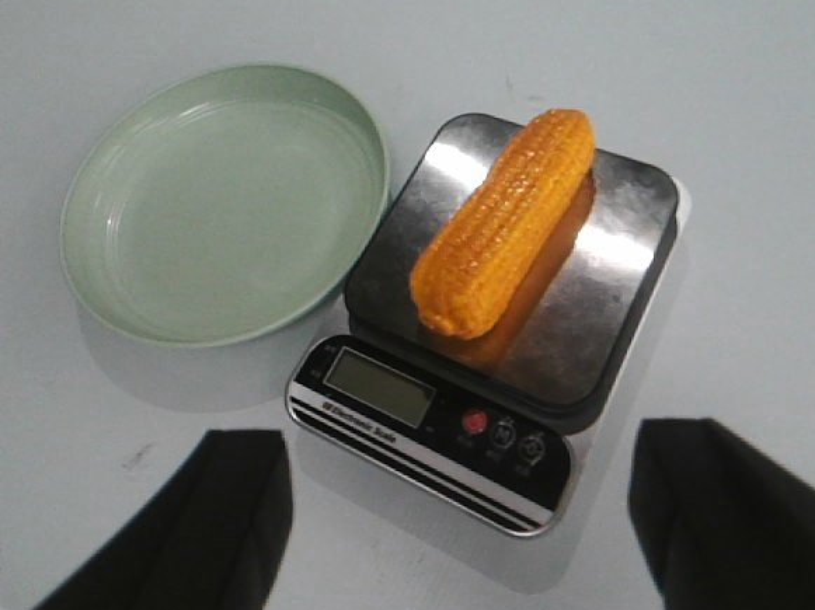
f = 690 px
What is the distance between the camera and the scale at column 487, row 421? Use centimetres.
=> About 32.4cm
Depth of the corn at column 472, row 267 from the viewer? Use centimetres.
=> About 30.1cm
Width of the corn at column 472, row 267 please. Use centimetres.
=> About 4.0cm
